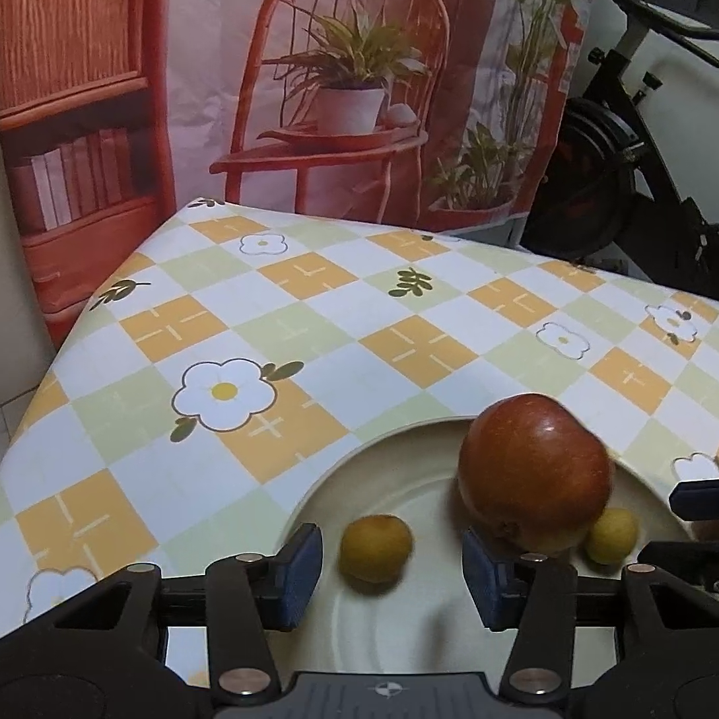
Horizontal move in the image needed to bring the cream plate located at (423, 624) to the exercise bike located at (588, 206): right.
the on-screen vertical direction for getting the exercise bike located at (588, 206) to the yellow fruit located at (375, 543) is down
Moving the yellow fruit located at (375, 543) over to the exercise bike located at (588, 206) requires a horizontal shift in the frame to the right.
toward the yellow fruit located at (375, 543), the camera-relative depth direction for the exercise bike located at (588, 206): closer
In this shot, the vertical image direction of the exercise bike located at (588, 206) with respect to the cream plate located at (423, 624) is up.
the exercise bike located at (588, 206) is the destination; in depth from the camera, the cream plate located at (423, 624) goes farther
